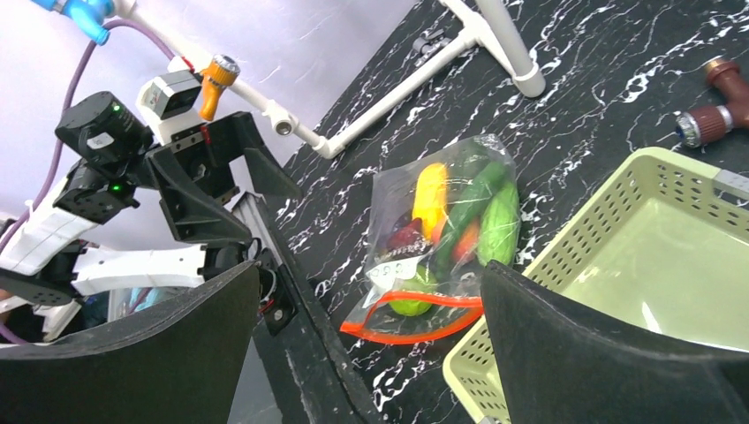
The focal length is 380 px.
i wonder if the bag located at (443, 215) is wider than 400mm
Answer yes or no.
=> No
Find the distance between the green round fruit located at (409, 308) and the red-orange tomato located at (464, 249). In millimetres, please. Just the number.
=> 103
